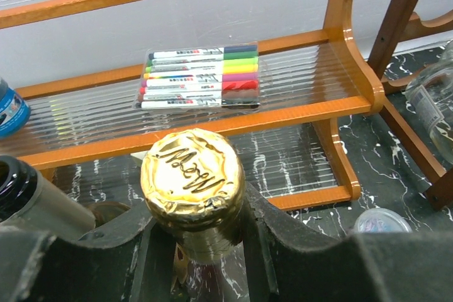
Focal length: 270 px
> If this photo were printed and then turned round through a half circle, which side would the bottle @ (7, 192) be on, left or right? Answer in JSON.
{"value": "right"}
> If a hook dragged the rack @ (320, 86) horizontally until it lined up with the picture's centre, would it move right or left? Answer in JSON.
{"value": "left"}
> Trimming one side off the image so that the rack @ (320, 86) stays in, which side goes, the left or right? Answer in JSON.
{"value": "left"}
